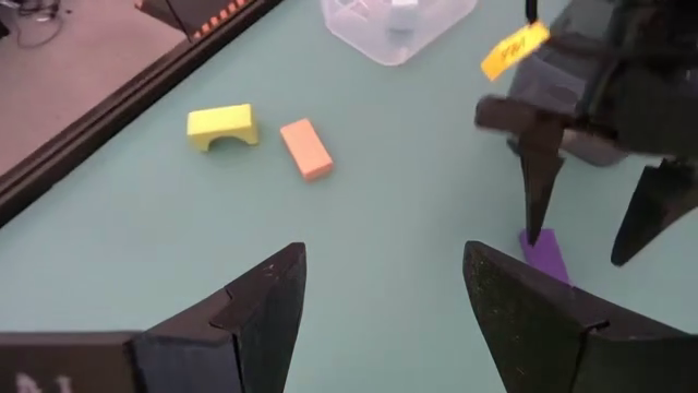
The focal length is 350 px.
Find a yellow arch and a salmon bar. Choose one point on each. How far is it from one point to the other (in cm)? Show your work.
Yellow arch: pixel (225, 124), depth: about 33.3 cm
Salmon bar: pixel (307, 147), depth: about 33.6 cm
Gap in the image plane: about 8.0 cm
Depth gap = 33.6 - 33.3 = 0.3 cm
Distance = sqrt(gap in the image plane^2 + depth gap^2) = sqrt(8.0^2 + 0.3^2) = 8.0 cm
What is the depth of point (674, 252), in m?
0.298
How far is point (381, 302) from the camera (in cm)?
28.4
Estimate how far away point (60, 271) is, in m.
0.297
